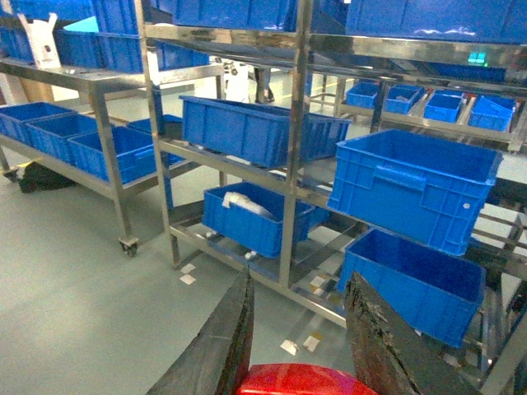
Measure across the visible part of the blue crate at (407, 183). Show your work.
Real size ~ 30.6 cm
Opposite edges: (338, 164), (483, 205)
Size in the image = sqrt((483 - 338)**2 + (205 - 164)**2) = 151 px
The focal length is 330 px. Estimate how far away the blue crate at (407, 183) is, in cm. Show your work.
Distance from the camera = focal length * real size / size in the image = 330 * 30.6 / 151 = 66.9 cm
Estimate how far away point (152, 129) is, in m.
1.318
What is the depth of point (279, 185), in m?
1.020
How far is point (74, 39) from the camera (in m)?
1.691
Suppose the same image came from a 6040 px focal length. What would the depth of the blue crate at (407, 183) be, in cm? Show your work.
Distance from the camera = focal length * real size / size in the image = 6040 * 30.6 / 151 = 1224.0 cm
